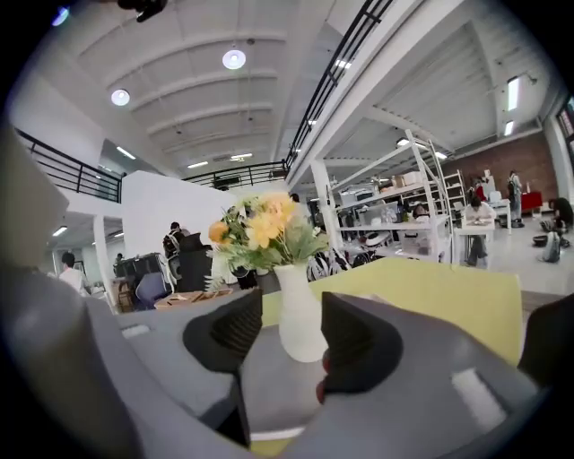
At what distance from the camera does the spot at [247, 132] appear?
Close to 577.5 centimeters.

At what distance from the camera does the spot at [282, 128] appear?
Close to 489.4 centimeters.

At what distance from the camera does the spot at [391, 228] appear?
Close to 151.0 centimeters.

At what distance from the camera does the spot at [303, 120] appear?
Close to 312.8 centimeters.

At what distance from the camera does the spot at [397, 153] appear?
Close to 117.6 centimeters.

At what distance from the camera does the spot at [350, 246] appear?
Close to 271.7 centimeters.

